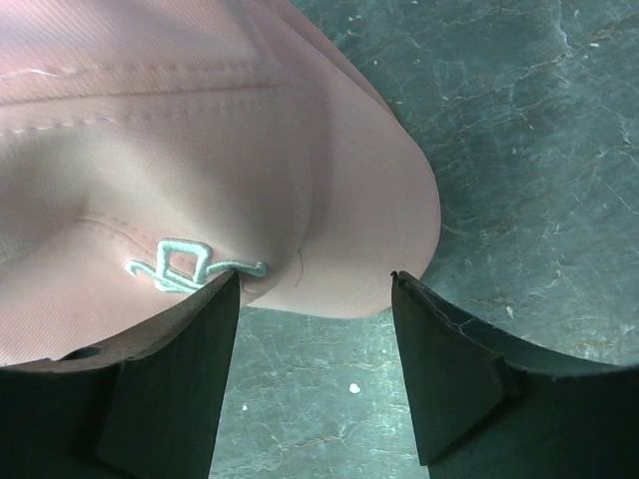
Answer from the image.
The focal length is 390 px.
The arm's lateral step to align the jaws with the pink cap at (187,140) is 3.4 cm to the left.
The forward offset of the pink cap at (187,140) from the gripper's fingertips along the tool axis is 0.7 cm.
